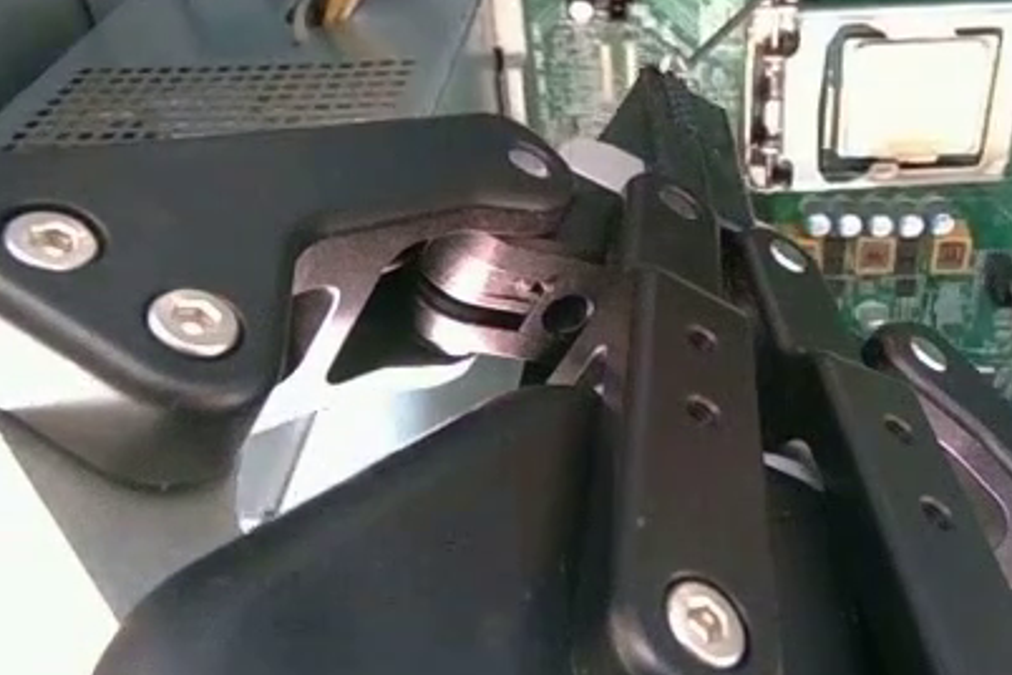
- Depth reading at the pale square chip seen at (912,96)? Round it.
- Around 22 centimeters.
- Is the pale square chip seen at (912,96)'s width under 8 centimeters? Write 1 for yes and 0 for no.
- 1
